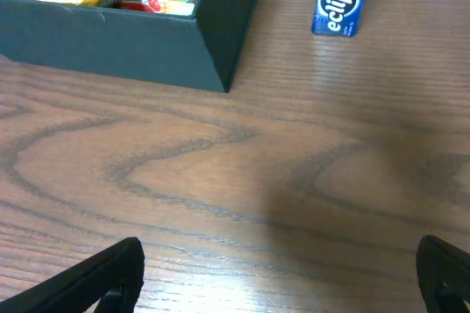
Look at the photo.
[request] Does reaching the small blue packet seen at x=337, y=26 mean moving the hand left or right?
[reply] right
[request] Vertically, in the gripper's view, how far is the small blue packet seen at x=337, y=26 from the jaws' center line, in mm? A rough figure will do.
[reply] 72 up
[request] The small blue packet seen at x=337, y=26: still ahead of the fingertips after they advance 100 millimetres in the direction they face?
[reply] yes
